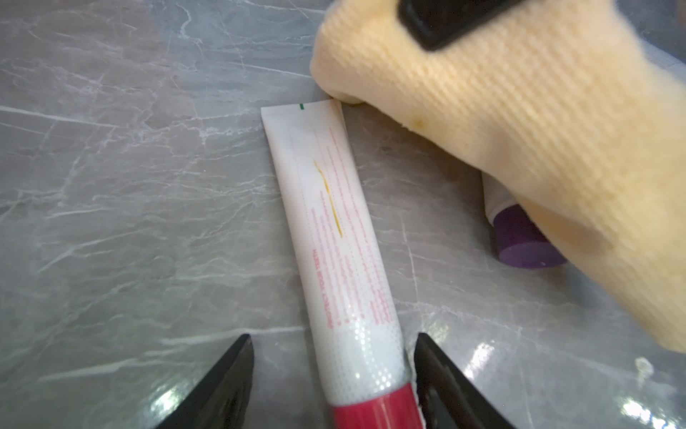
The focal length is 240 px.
Operator: Would pixel (51, 17) be farther from the viewpoint than pixel (500, 148)?
Robot: Yes.
Operator: What's the range from the camera to pixel (476, 229), in cm? Use a full sentence.
Robot: Pixel (476, 229) has a depth from the camera of 13.0 centimeters.
Operator: how far away is pixel (465, 15) from pixel (500, 148)
Answer in cm. Use a full sentence.
Robot: Between pixel (500, 148) and pixel (465, 15), the distance is 3.7 centimeters.
Operator: What depth would a depth sensor at the camera report for pixel (83, 236), in cm? Use a full sentence.
Robot: The distance between the lens and pixel (83, 236) is 10.9 centimeters.
Operator: I want the one farther from the camera, pixel (465, 15) or pixel (61, 373). Use a full sentence.
Robot: Of pixel (465, 15) and pixel (61, 373), the more remote from the camera is pixel (61, 373).
